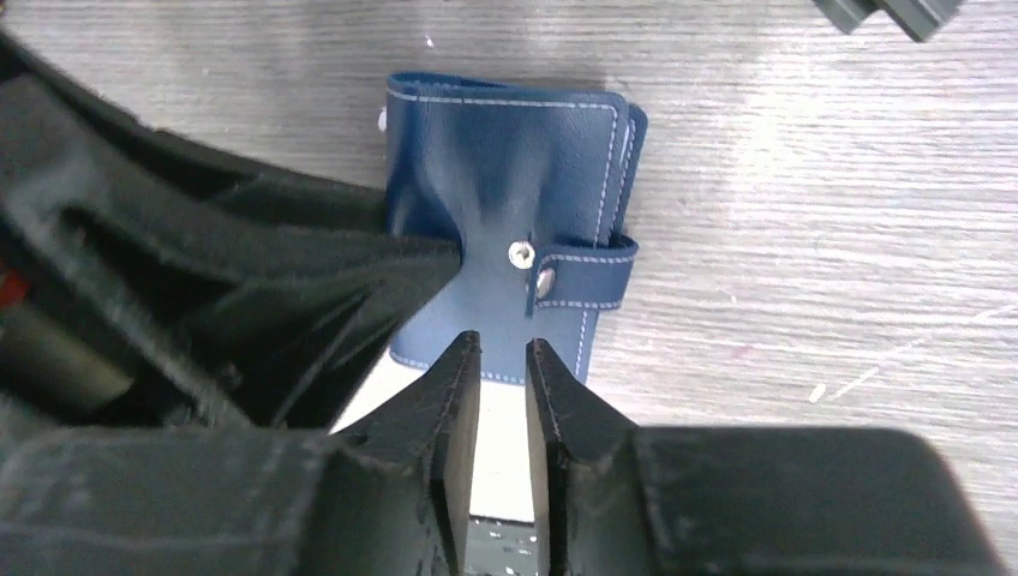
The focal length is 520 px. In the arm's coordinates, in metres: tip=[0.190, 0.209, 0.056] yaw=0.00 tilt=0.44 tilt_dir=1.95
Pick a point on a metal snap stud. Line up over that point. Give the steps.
Metal snap stud: pixel (521, 251)
Where the gripper would land: (518, 300)
Gap right in the image ~ 0.002 m
Gap up in the image ~ 0.019 m
Image right, in the arm's axes = (cos(yaw), sin(yaw)) = (cos(0.00), sin(0.00)) = (1.000, 0.000)
Image up, in the arm's axes = (-sin(yaw), cos(yaw)) = (0.000, 1.000)
Move = gap right * image right + gap up * image up = 0.002 * (1.000, 0.000) + 0.019 * (0.000, 1.000) = (0.002, 0.019) m
Target = tip + move = (0.190, 0.209) + (0.002, 0.019) = (0.192, 0.228) m
Distance to move = sqrt(0.002**2 + 0.019**2) = 0.019 m
Lined up before moving (within 0.02 m)? 0.019 < 0.02, so yes
